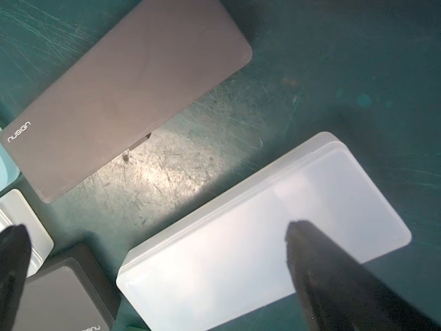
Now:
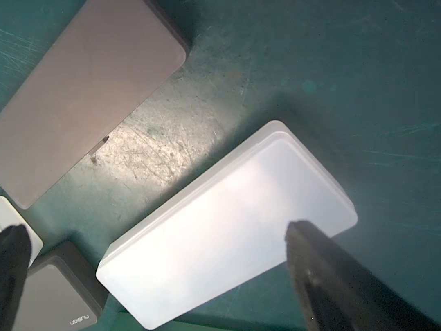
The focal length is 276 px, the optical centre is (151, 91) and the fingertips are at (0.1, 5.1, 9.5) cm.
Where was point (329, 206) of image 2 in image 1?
[380, 223]
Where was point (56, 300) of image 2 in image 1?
[66, 306]
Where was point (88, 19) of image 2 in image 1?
[152, 8]
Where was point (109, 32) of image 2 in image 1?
[173, 24]
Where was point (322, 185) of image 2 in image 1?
[377, 201]
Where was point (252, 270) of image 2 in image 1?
[284, 288]
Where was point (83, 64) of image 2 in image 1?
[139, 54]
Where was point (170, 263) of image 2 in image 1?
[200, 273]
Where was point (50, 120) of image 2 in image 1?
[92, 110]
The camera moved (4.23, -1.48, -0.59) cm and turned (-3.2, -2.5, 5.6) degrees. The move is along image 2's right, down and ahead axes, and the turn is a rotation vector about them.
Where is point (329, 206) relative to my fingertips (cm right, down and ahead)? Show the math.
Same point in image 1: (380, 223)
Lens distortion: small
Without the rotation = (380, 223) rotated by (3.2, 2.5, -5.6) degrees = (407, 186)
Disparity in x = 407 − 329 = 78 px
Pixels from centre = 407 − 151 = 256 px
Depth = (focal length × move right − pixels from centre × move ahead) / disparity = (276 × 4.23 − 256 × (-0.59)) / 78 = (1167.48 − (-151.04)) / 78 = 1318.52 / 78 = 16.9 cm
Right of the camera ≈ 10.9 cm
Down from the camera ≈ 6.6 cm
Offset = (right, down, depth) − fingertips = (10.9, 6.6, 16.9) − (0.1, 5.1, 9.5) = (10.8, 1.5, 7.4) cm
Would the fingertips close on that exact spot? no
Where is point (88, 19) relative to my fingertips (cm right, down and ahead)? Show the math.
Same point in image 1: (152, 8)
Lens distortion: small
Without the rotation = (152, 8) rotated by (3.2, 2.5, -5.6) degrees = (155, -9)
Disparity in x = 155 − 88 = 67 px
Pixels from centre = 155 − 151 = 4 px
Depth = (focal length × move right − pixels from centre × move ahead) / disparity = (276 × 4.23 − 4 × (-0.59)) / 67 = (1167.48 − (-2.36)) / 67 = 1169.84 / 67 = 17.5 cm
Right of the camera ≈ -4.0 cm
Down from the camera ≈ -4.3 cm
Offset = (right, down, depth) − fingertips = (-4.0, -4.3, 17.5) − (0.1, 5.1, 9.5) = (-4.1, -9.4, 8.0) cm
Would the fingertips close on that exact spot? no
